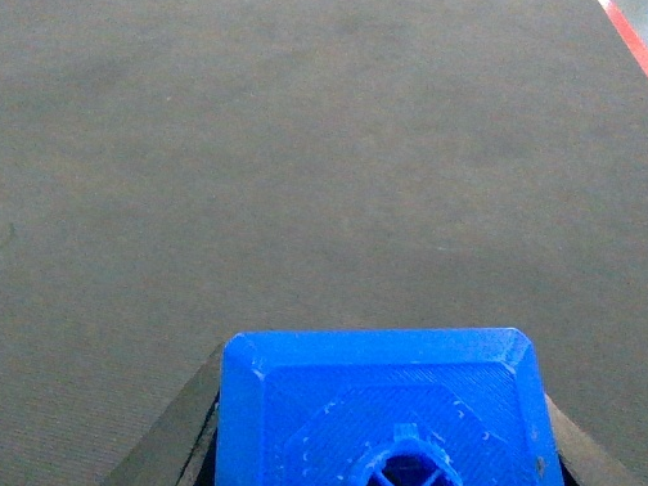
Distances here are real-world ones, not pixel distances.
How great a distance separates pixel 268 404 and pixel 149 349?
1.032ft

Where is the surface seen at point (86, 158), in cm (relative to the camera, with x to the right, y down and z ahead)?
(-24.5, -8.7, 53.2)

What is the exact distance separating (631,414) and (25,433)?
370mm

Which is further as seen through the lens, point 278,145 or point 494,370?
point 278,145

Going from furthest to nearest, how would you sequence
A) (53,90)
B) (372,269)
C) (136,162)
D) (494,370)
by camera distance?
(53,90)
(136,162)
(372,269)
(494,370)

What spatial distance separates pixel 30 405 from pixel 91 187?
23.6 cm

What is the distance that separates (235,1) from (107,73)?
0.35 meters

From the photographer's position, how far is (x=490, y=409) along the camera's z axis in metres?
0.07

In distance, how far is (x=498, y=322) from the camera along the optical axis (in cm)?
37.9

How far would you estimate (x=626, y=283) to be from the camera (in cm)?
41.2

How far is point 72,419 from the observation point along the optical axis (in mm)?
314

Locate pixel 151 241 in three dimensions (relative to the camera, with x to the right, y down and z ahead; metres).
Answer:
(-0.146, -0.001, 0.437)

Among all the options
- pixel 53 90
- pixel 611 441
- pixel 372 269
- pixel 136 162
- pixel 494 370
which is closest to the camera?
pixel 494 370

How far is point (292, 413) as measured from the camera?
0.214 feet

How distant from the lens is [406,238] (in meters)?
0.45

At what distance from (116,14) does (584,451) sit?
0.98 m

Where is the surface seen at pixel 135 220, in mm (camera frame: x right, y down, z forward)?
(-167, -20, 458)

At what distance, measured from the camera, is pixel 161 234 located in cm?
44.3

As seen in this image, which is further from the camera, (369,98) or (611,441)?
(369,98)

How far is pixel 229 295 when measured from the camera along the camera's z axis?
39.3 cm

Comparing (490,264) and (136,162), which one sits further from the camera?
(136,162)

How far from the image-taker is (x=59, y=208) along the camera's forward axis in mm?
468

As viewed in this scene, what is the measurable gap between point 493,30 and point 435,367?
36.08 inches
